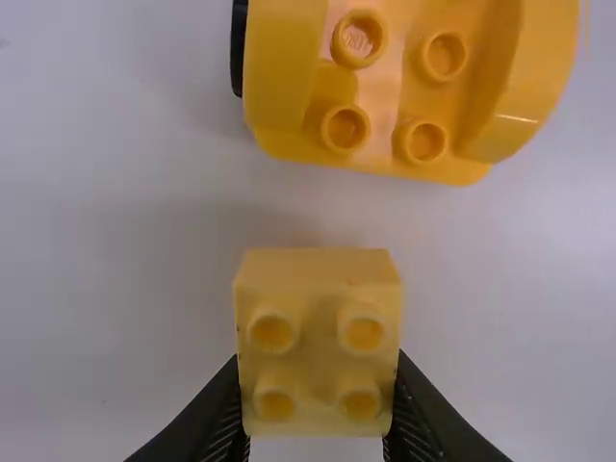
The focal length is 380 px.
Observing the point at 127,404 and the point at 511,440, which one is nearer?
the point at 127,404

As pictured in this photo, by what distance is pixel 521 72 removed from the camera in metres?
0.07

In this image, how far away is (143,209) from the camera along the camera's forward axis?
0.10 m

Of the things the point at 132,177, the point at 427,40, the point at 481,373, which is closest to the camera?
the point at 427,40

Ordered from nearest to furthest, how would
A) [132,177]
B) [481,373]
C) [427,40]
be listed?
[427,40]
[132,177]
[481,373]

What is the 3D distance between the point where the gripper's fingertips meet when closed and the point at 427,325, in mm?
40

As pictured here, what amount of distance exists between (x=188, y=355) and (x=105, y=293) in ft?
0.10

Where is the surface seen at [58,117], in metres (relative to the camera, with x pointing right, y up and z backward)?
(-0.061, 0.027, -0.088)

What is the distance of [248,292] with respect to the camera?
6.9 cm

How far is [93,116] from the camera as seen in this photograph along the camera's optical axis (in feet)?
0.29

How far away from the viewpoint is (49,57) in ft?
0.28

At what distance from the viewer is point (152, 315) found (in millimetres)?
105

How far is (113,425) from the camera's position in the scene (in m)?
0.11

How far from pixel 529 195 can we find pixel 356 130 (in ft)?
0.20

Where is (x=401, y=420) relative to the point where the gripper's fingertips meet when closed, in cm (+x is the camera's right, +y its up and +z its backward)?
(1.6, -0.2, 2.2)

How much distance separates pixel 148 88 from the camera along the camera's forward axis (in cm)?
8.8

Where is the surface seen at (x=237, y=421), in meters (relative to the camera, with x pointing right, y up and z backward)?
(-0.016, -0.038, -0.075)

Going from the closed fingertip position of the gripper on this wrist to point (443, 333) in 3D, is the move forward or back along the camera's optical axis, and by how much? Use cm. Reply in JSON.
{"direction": "forward", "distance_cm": 2.2}

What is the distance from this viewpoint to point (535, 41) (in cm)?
6.3

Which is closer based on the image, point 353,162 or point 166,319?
point 353,162

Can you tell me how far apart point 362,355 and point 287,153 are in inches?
1.70

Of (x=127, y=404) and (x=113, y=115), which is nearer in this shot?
(x=113, y=115)

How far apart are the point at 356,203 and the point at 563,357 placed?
0.09m

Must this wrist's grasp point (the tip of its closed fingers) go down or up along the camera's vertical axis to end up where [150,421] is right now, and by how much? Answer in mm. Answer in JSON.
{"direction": "down", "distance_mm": 23}

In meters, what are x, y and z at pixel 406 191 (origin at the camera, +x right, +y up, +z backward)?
(0.024, 0.012, -0.102)

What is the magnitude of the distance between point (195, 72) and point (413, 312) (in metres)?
0.09

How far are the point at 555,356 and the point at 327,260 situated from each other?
0.314ft
